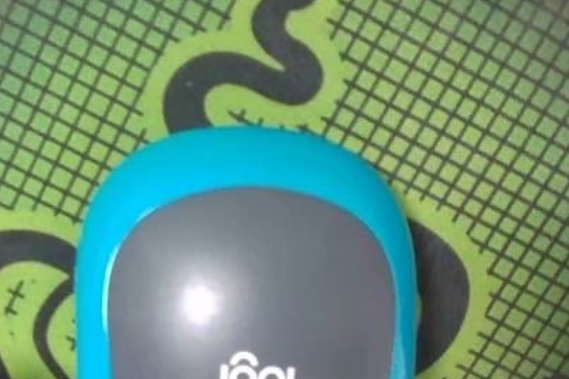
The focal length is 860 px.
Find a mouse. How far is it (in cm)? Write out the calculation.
Location: (245, 270)
Edges: (76, 342), (414, 357)
Size in the image = sqrt((414 - 76)**2 + (357 - 342)**2) = 338 px
Actual size ~ 5.3 cm
Distance from the camera = focal length * actual size / size in the image = 860 * 5.3 / 338 = 13.5 cm
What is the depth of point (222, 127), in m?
0.142
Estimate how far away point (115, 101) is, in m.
0.153
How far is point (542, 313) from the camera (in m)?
0.163
